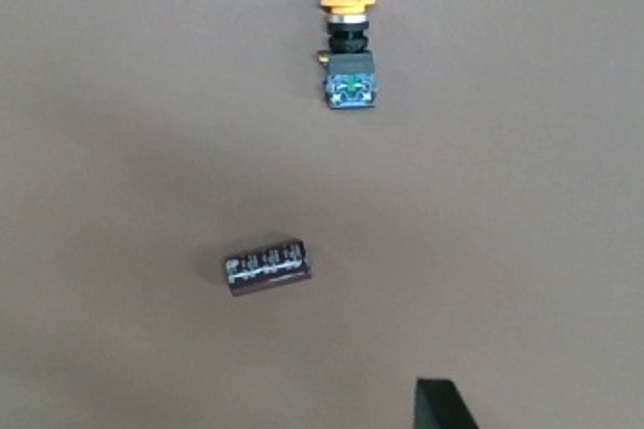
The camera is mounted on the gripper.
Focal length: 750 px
When listing objects in order starting from the image's left edge, does the orange-yellow-capped button at (348, 58) come after or before the gripper? after
If a left-to-right scan line sweeps across the photo, does it pass the gripper before or after the orange-yellow-capped button at (348, 58)? before
